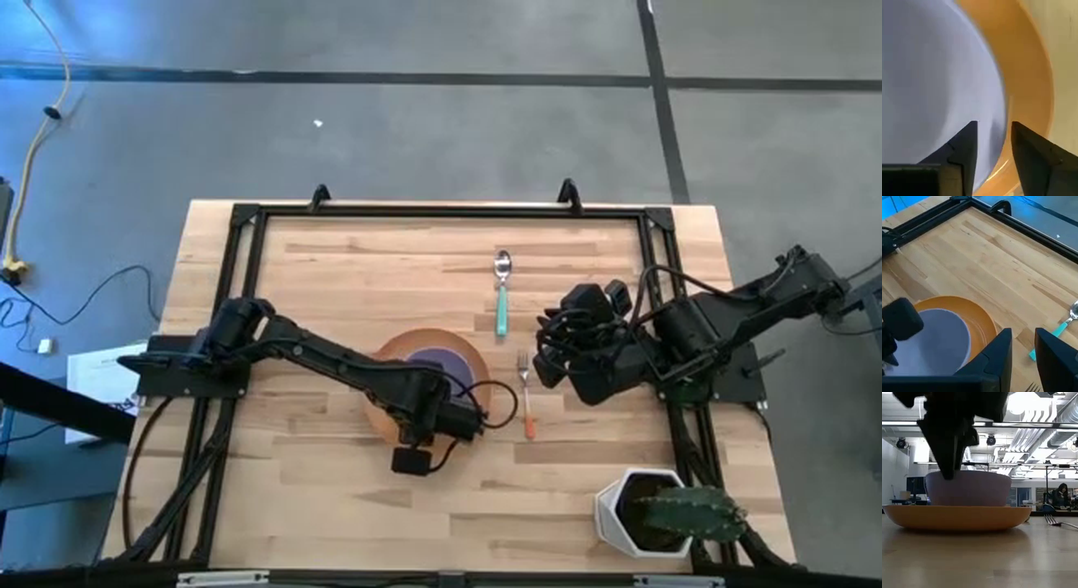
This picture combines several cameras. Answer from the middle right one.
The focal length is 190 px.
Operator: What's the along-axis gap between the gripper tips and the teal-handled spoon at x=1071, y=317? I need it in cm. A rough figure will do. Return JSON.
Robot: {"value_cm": 31}
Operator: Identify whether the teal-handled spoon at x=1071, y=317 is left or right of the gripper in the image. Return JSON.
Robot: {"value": "right"}
